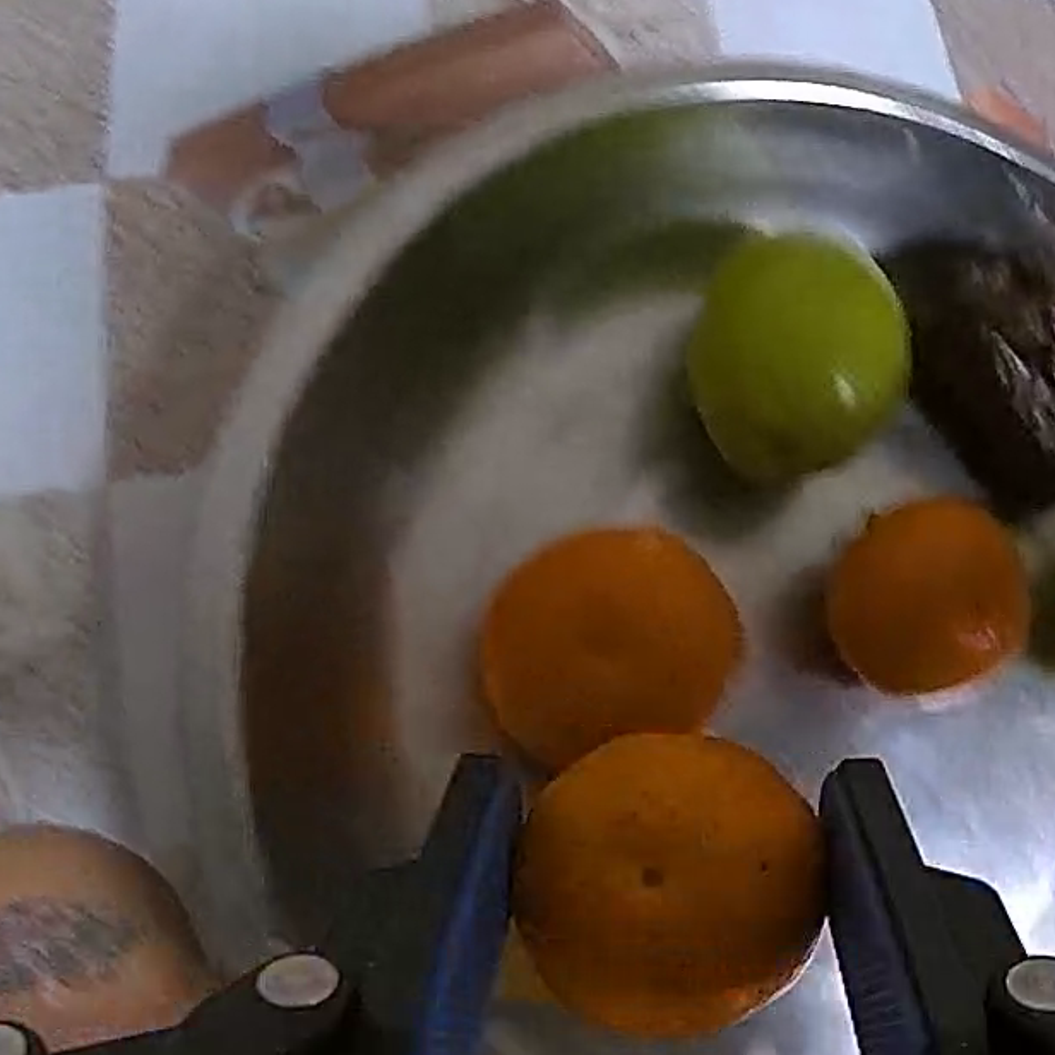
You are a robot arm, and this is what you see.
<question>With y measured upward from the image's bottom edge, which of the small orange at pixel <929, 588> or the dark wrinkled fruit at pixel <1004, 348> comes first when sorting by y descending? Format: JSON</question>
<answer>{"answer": "the dark wrinkled fruit"}</answer>
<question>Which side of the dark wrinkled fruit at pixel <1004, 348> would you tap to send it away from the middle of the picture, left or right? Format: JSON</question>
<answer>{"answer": "left"}</answer>
